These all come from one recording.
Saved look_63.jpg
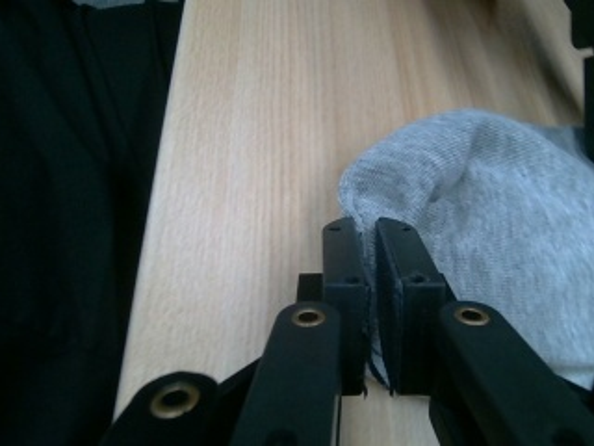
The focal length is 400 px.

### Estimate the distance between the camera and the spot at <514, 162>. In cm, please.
11.3

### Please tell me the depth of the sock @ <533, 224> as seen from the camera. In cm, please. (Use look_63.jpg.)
10.1

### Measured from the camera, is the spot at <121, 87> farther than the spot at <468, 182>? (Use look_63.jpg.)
yes

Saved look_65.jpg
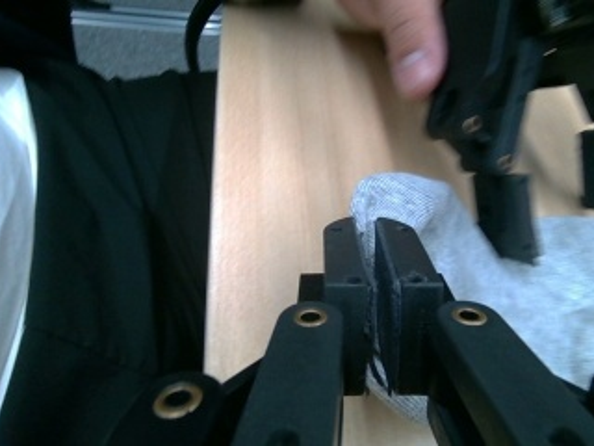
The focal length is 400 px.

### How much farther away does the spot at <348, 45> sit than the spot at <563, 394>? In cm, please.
20.8

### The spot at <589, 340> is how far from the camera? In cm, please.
14.3

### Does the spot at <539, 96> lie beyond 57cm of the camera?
no

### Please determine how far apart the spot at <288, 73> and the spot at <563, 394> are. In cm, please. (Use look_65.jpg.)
22.0

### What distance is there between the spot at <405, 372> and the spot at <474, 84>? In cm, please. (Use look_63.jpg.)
12.4

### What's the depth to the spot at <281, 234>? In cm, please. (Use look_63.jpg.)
12.1

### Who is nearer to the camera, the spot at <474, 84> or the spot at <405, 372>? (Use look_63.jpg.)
spot at <405, 372>

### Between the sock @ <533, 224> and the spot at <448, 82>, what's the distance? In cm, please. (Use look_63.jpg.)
7.5

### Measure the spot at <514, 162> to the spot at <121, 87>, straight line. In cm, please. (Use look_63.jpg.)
19.7

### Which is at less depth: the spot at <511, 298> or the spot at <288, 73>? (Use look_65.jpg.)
spot at <511, 298>

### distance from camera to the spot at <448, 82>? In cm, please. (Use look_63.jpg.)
15.2

